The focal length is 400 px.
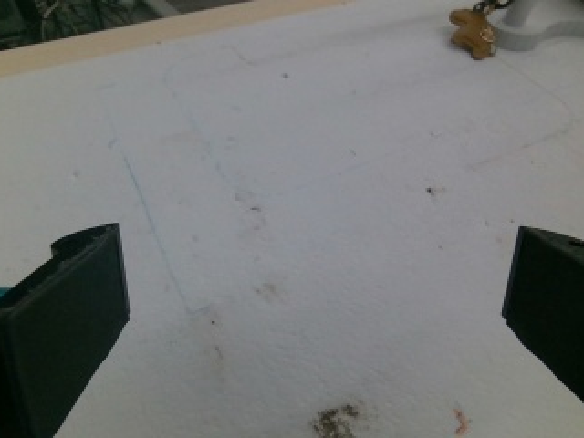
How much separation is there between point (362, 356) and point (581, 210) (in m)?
0.181

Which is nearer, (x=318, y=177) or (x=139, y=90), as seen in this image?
(x=318, y=177)

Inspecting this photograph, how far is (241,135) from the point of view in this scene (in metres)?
0.286

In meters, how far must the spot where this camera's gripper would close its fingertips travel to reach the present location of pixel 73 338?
0.064

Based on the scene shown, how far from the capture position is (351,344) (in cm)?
19.9

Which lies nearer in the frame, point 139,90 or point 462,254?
point 462,254

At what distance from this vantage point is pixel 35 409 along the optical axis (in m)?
0.059

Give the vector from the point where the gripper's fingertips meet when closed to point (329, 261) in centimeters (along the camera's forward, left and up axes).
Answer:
(11.4, -1.6, -1.7)

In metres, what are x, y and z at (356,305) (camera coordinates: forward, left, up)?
(0.212, -0.034, -0.046)

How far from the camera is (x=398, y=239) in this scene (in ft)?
0.784

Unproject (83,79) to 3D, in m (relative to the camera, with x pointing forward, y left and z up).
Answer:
(0.315, 0.171, 0.114)

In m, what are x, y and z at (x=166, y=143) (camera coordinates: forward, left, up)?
(0.277, 0.089, 0.054)

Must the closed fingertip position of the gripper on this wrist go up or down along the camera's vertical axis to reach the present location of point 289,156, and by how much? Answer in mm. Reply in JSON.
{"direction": "up", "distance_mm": 51}

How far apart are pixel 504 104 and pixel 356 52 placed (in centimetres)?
13.3

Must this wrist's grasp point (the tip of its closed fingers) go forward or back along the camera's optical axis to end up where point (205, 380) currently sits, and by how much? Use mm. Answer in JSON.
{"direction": "forward", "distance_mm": 71}

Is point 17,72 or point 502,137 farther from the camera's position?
point 17,72

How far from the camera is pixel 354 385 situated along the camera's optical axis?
0.615ft

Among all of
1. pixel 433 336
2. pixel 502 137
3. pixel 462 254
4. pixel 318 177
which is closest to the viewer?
pixel 433 336

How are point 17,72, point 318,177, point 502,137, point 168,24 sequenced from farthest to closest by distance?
point 168,24 > point 17,72 > point 502,137 > point 318,177

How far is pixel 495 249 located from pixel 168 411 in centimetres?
20.0

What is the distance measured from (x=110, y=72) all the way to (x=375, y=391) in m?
0.310

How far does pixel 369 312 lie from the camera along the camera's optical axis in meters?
0.210

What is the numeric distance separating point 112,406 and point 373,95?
0.914ft

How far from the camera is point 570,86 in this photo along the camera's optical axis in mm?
349

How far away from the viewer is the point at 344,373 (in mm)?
191

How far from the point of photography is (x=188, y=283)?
214mm

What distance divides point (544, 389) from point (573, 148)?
193 millimetres
